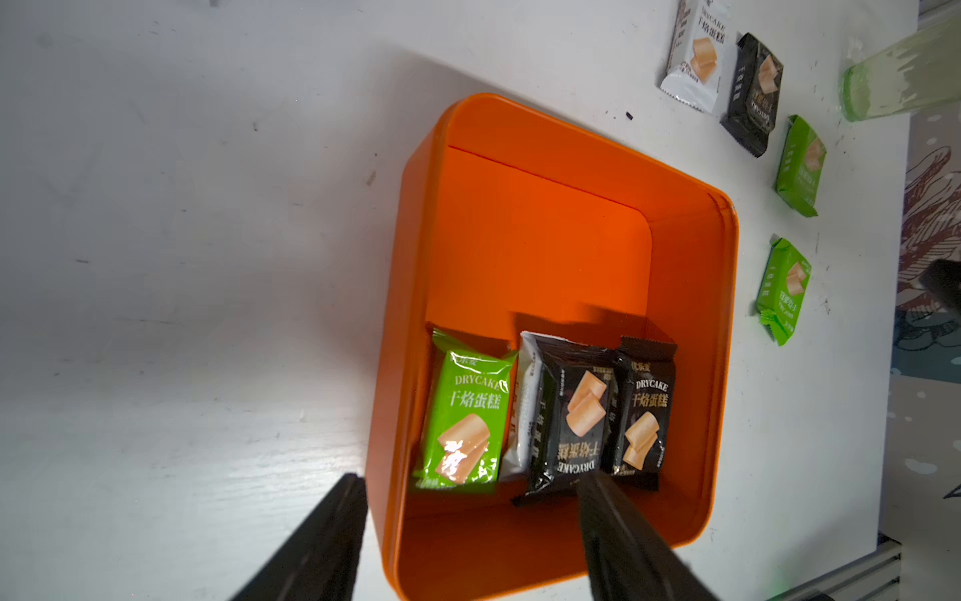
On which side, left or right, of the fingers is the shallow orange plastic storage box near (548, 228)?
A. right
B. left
A. right
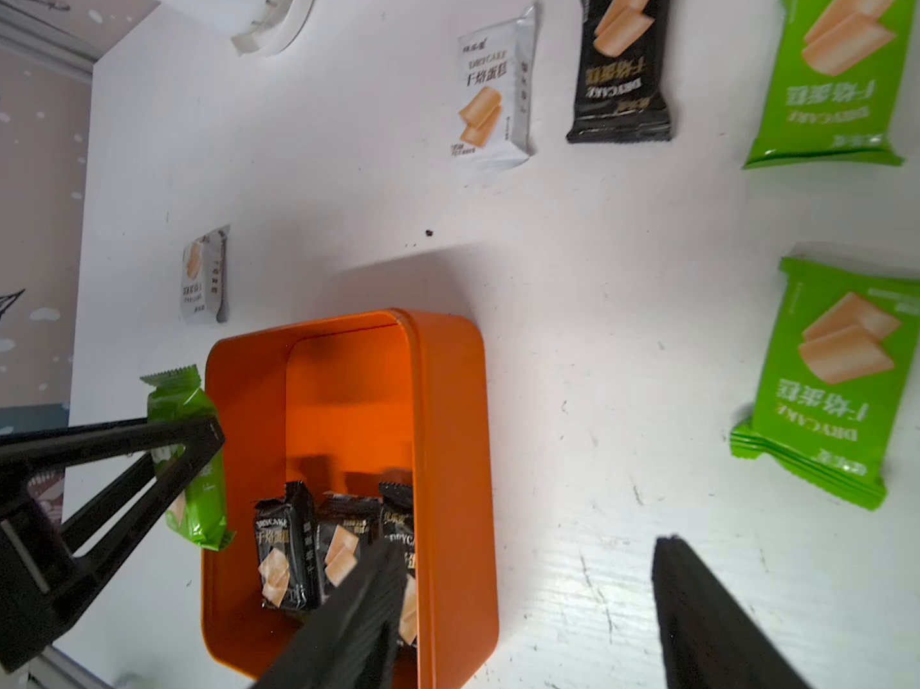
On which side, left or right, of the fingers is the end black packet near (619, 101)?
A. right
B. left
A. right
